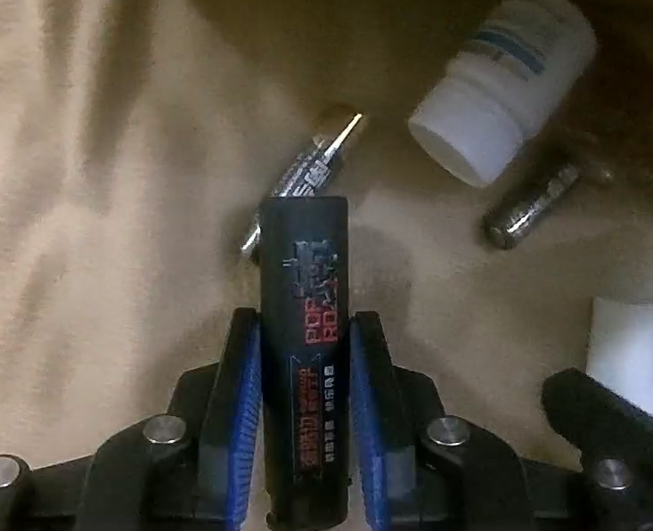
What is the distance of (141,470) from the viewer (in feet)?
0.233

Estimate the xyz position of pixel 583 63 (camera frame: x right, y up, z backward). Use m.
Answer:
(0.058, 0.043, -0.107)

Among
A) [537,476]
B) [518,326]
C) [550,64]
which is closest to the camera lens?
[537,476]

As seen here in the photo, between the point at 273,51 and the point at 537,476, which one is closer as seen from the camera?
the point at 537,476

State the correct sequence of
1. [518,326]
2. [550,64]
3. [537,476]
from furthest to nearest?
[518,326] > [550,64] > [537,476]

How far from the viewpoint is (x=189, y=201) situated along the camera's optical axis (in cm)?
11.7

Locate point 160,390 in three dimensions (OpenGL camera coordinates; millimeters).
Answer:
(-38, -30, -122)

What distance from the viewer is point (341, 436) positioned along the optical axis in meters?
0.112

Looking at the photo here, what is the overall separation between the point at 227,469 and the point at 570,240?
0.095m

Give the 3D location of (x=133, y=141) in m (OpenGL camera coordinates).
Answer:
(-0.043, 0.027, -0.114)

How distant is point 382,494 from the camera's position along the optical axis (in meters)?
0.072

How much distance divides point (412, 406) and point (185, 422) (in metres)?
0.037

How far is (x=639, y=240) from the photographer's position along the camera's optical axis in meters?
0.127

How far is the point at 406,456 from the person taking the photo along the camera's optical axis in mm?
77

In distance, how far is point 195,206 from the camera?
4.62 inches

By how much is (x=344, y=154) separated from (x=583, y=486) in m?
0.082

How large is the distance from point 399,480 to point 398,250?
5.9 centimetres

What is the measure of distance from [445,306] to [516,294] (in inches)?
0.70

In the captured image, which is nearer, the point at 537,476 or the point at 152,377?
the point at 537,476

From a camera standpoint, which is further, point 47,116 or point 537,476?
point 47,116

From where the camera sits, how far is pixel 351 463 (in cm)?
12.6

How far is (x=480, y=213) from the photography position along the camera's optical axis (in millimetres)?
123

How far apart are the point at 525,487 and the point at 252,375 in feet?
0.171
